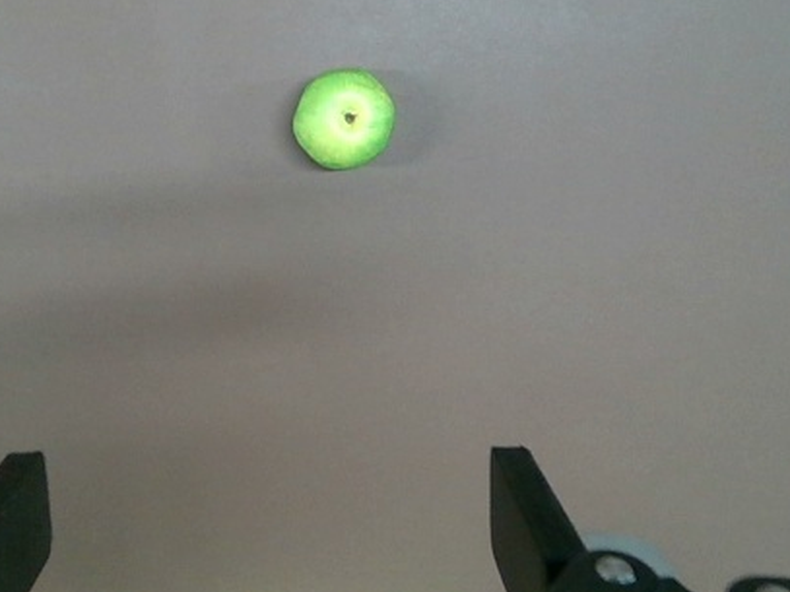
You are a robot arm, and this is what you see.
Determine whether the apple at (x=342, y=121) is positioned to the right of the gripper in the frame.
Yes.

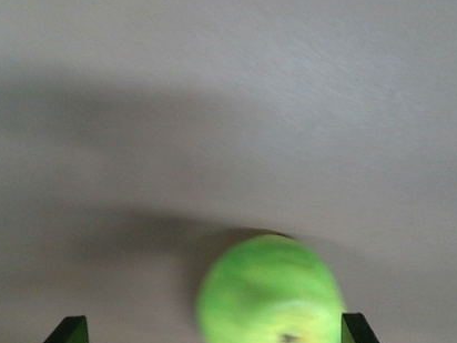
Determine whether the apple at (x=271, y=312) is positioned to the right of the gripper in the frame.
Yes.

